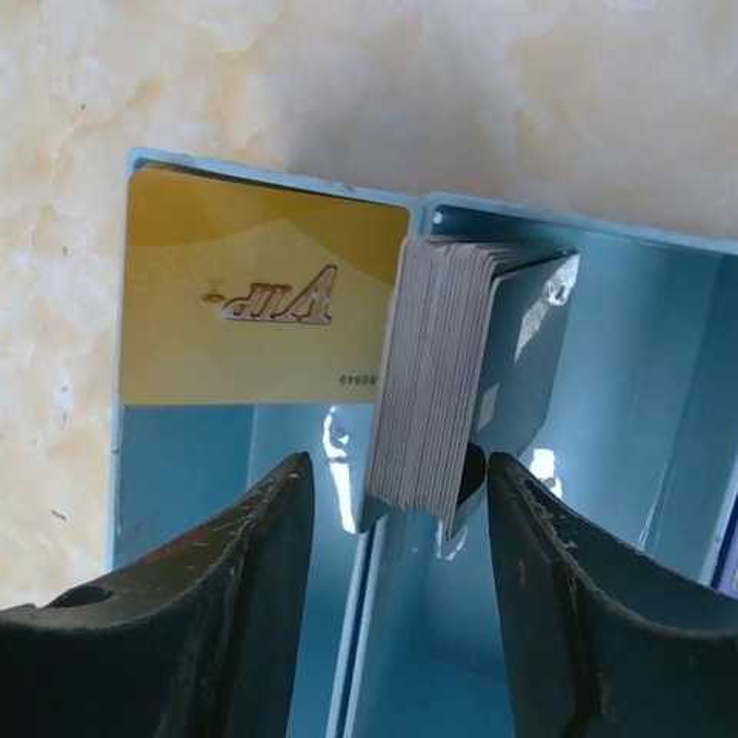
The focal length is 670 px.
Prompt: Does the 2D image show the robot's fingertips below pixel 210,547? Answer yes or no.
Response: No.

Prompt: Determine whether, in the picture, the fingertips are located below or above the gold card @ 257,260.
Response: Below.

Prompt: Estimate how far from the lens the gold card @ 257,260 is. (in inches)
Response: About 6.3 in.

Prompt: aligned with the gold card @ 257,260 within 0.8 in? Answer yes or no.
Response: No.

